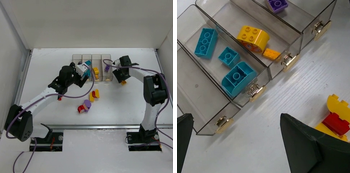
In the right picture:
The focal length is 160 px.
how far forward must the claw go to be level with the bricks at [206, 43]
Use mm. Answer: About 235 mm.
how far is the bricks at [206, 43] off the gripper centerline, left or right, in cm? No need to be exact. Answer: About 7 cm left, I think.
